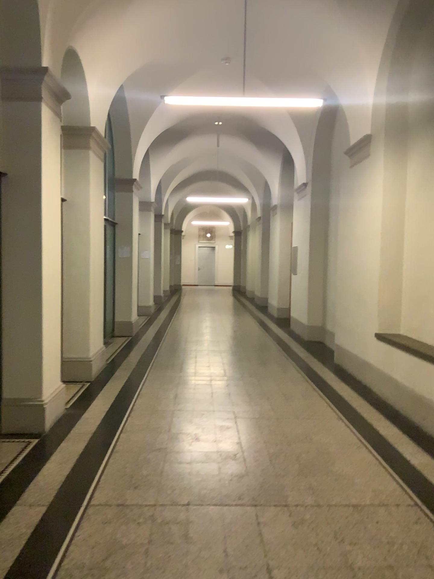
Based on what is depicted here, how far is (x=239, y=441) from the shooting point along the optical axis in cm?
387

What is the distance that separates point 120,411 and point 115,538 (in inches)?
80.3

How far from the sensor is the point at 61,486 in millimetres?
3072

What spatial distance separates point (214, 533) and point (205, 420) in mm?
1728

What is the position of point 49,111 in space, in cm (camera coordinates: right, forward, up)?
(-143, 412, 148)

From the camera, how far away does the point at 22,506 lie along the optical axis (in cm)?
281

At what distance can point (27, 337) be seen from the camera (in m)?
4.12

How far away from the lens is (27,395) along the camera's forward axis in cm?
415

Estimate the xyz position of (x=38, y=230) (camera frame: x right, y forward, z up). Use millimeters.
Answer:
(-1514, 4094, 447)

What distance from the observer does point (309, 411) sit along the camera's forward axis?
15.2 feet

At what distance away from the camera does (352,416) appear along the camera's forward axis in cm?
450

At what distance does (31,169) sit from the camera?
13.3 ft

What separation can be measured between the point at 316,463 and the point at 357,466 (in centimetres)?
29

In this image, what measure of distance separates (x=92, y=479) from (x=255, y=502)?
42.6 inches

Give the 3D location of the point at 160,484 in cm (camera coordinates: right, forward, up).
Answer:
(-36, 313, -131)

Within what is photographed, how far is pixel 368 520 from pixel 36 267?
314 cm

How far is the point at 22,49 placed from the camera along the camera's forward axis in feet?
13.0
